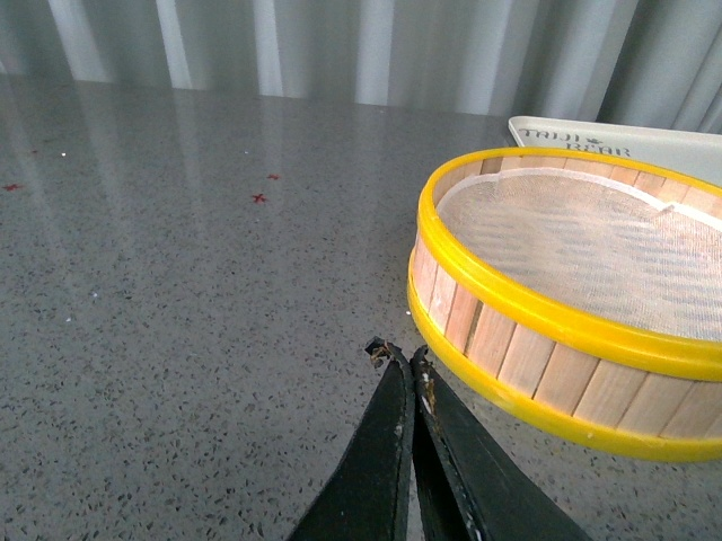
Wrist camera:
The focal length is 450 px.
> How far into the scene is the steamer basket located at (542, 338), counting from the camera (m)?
0.188
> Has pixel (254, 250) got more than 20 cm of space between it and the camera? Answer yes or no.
yes
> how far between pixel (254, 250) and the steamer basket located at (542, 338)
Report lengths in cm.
20.8
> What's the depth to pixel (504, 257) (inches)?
11.0
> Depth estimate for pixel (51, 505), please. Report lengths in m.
0.168
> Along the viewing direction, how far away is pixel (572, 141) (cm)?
60.0
